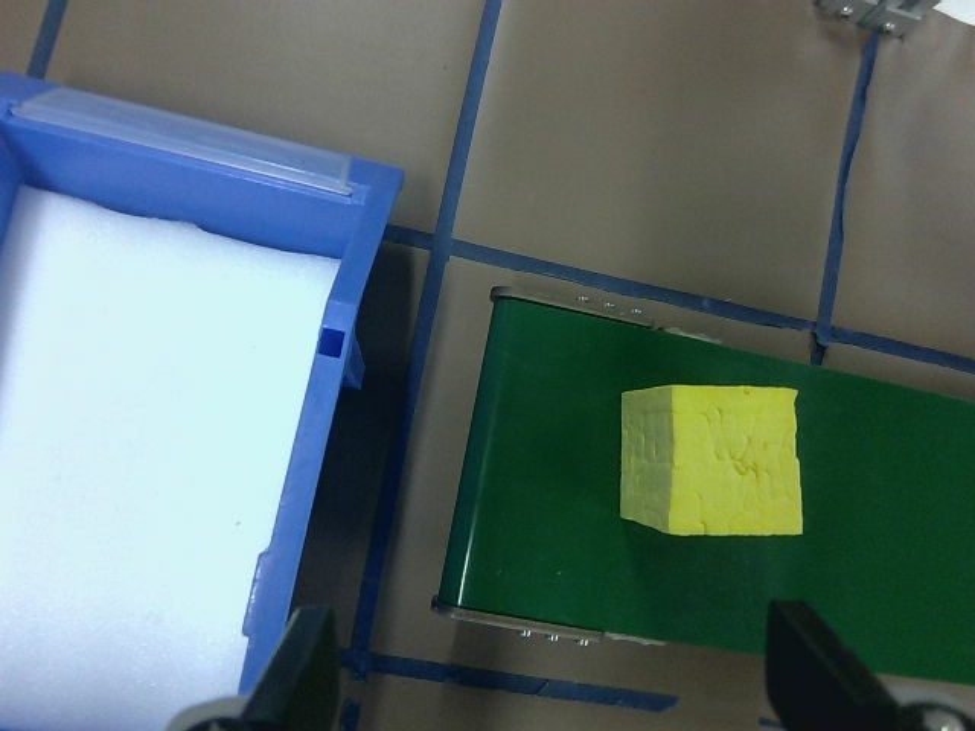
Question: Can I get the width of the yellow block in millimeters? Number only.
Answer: 81

